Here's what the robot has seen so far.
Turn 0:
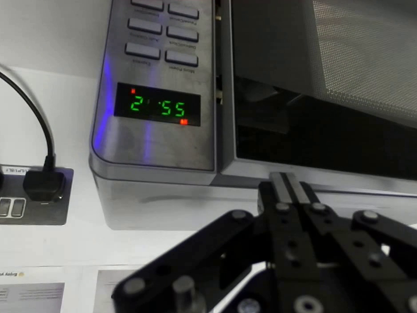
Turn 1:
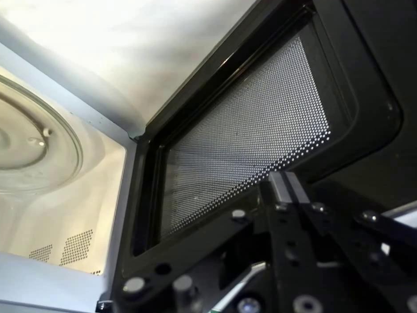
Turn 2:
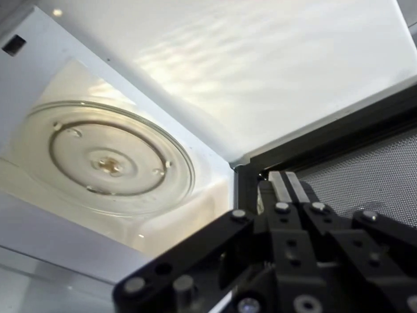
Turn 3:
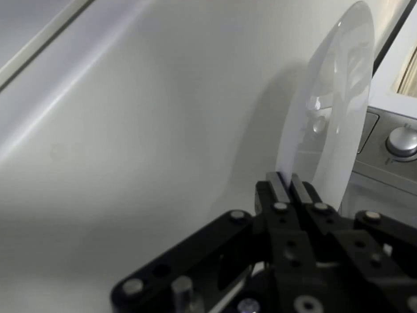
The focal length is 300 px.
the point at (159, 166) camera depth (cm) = 16.9
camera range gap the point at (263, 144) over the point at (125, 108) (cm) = 11.5
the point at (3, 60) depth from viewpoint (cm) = 15.4
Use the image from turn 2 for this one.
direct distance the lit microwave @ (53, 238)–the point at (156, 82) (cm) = 23.7
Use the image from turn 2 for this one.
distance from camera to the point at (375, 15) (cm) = 32.4
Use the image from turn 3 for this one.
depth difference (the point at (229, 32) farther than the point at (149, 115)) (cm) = 2.3
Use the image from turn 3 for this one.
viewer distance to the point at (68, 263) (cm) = 14.7
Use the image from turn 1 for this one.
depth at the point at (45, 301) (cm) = 27.6
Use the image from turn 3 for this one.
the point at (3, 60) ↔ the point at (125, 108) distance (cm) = 7.0
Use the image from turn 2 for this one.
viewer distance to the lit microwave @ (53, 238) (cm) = 25.0
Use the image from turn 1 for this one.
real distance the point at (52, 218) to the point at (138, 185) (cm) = 19.3
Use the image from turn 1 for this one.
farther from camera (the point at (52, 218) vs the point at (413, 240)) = point at (52, 218)
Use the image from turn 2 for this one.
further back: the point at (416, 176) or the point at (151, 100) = point at (151, 100)
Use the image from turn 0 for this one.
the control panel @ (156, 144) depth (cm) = 19.1
